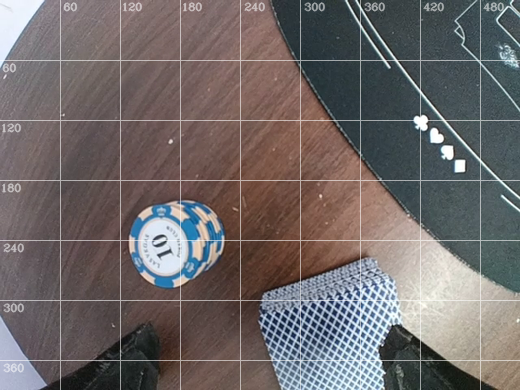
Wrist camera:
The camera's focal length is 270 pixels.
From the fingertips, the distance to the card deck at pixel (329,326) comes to 3.7 cm.
